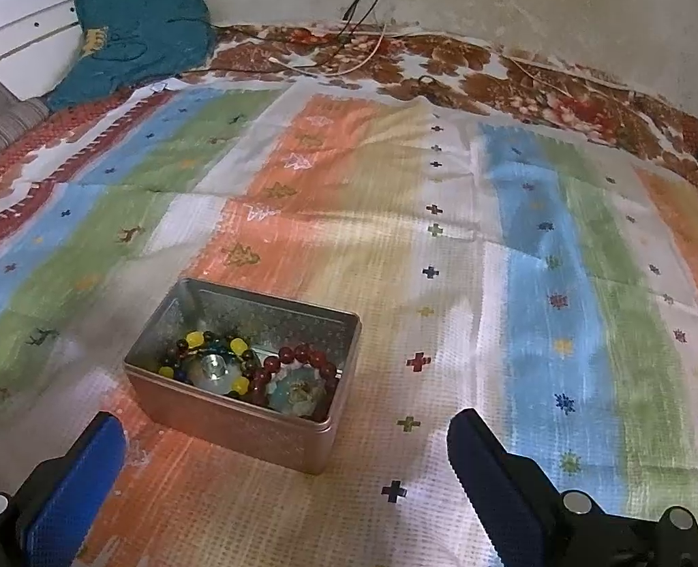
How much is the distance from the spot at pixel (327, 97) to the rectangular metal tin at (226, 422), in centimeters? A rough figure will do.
Roughly 66 cm in a straight line.
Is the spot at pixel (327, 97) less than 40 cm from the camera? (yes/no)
No.
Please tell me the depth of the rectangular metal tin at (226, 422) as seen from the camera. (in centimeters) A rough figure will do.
Roughly 24 cm.
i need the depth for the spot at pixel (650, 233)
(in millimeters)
About 520 mm.
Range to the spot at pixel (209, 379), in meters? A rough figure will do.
I'd estimate 0.30 m.
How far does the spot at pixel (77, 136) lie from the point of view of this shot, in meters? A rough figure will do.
About 0.63 m from the camera.
